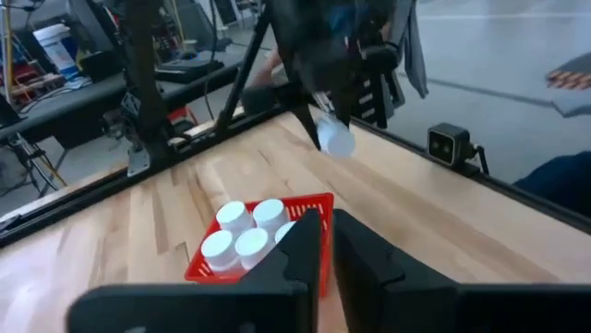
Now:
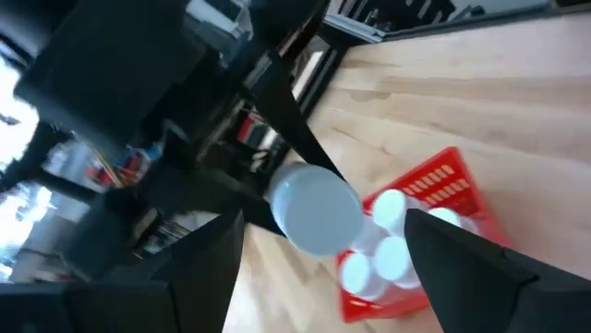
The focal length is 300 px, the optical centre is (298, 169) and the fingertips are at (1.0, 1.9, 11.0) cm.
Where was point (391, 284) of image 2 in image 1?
[239, 261]
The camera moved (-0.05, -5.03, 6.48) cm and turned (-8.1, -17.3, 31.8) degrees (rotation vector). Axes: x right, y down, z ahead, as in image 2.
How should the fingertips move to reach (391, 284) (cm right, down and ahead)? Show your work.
Same point in image 1: (239, 261)
Lens distortion: small
Corrected for the turn = (239, 261) rotated by (8.1, 17.3, -31.8) degrees = (371, 211)
Shift in y = 211 - 284 = -73 px
Pixels from centre = 211 - 169 = 42 px
Depth = (focal length * move down - pixels from centre * move ahead) / shift = (300 * (-5.03) - 42 * 6.48) / (-73) = (-1509 - 272.16) / (-73) = -1781.16 / (-73) = 24.4 cm
Right of the camera = (x - centre x) * depth / focal length = (391 - 298) * 24.4 / 300 = 7.6 cm
Down from the camera = (y - centre y) * depth / focal length = (284 - 169) * 24.4 / 300 = 9.4 cm
Offset = (right, down, depth) - fingertips = (7.6, 9.4, 24.4) - (1.0, 1.9, 11.0) = (6.6, 7.5, 13.4) cm
Between the fingers? no
